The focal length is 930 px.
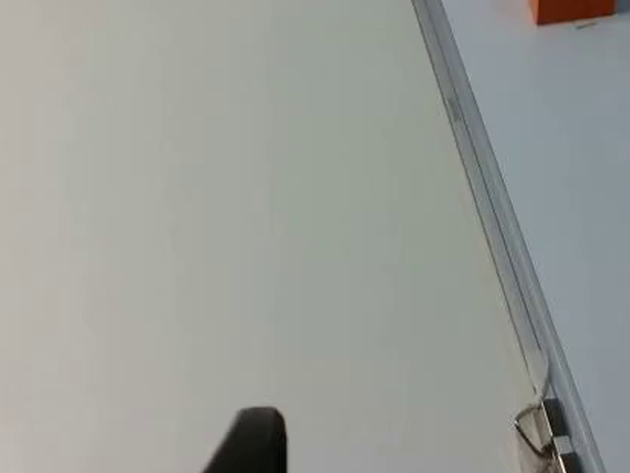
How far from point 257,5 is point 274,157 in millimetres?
153

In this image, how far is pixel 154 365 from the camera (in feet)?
1.557

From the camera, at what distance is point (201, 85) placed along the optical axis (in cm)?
60.8

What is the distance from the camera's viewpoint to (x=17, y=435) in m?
0.458

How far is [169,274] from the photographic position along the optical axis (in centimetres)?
51.1

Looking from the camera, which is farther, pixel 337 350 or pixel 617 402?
pixel 337 350

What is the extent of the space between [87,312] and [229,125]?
153mm

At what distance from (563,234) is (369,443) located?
0.508 feet

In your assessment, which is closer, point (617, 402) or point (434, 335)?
point (617, 402)

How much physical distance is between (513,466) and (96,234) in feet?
0.859

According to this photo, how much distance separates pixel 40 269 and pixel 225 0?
252 millimetres

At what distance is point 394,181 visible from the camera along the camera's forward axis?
0.538 m

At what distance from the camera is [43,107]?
0.609 metres

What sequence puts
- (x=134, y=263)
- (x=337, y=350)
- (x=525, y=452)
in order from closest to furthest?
(x=525, y=452)
(x=337, y=350)
(x=134, y=263)

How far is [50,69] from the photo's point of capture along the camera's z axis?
63.2cm

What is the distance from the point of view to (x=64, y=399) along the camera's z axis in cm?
46.8

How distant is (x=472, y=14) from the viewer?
0.616 meters

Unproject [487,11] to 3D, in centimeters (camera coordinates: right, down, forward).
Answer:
(11.5, -15.0, 61.7)

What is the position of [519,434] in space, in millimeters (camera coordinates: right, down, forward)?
(93, 90, 429)

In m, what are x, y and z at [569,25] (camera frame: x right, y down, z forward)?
(0.165, -0.137, 0.600)

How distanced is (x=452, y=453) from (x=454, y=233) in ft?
0.426

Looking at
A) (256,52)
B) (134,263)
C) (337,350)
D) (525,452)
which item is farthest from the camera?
(256,52)

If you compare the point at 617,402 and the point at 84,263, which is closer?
the point at 617,402
